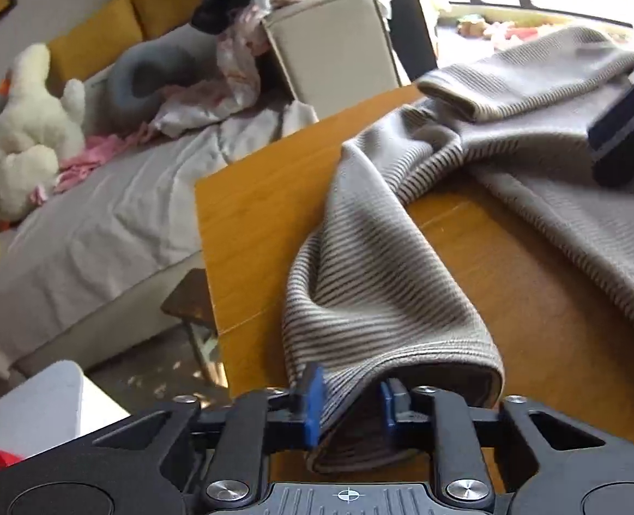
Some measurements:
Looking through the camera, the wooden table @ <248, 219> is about 35 cm away.
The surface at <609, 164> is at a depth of 19 cm.
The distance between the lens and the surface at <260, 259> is 29 cm.
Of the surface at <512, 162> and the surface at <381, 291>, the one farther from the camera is the surface at <512, 162>.
